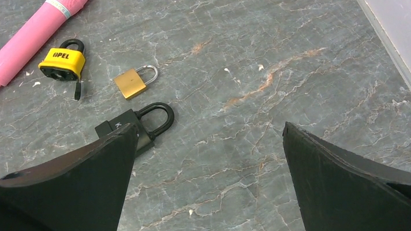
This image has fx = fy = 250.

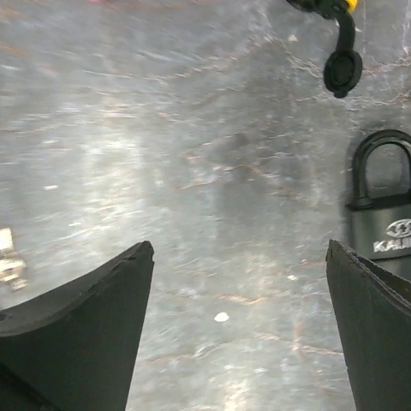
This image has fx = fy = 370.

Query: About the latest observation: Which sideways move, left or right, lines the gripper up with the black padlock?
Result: right
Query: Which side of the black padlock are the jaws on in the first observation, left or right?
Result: right
